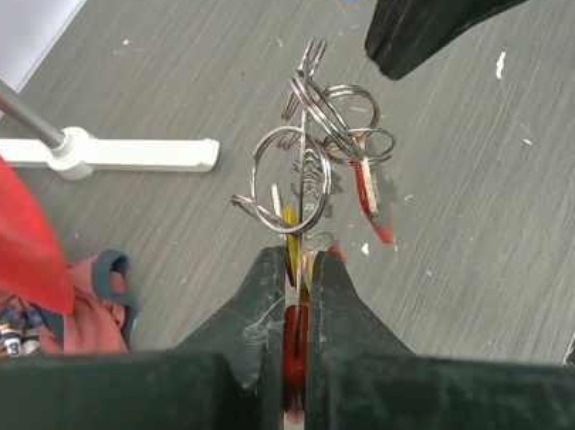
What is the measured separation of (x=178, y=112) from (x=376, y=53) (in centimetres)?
50.9

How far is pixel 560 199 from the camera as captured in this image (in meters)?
0.489

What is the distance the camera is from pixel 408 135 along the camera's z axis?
552mm

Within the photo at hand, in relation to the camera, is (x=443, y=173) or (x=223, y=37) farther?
(x=223, y=37)

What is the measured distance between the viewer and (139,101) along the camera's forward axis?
665 millimetres

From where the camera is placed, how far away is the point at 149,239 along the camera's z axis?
591 millimetres

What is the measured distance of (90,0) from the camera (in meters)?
0.755

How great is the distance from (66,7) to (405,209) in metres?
0.549

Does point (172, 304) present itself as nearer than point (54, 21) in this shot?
Yes

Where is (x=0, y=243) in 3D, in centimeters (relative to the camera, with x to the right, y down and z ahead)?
(-19.7, 1.9, 38.5)

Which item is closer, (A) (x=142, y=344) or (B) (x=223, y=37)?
(A) (x=142, y=344)

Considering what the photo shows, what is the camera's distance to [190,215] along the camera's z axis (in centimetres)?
58.8

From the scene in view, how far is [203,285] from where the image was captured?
1.821ft

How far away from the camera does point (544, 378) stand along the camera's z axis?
1.36 inches

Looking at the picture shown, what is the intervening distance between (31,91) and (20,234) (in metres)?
0.365

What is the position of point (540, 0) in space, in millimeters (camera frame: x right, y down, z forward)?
(265, -225, 567)

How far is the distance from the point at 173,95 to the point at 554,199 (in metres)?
0.426
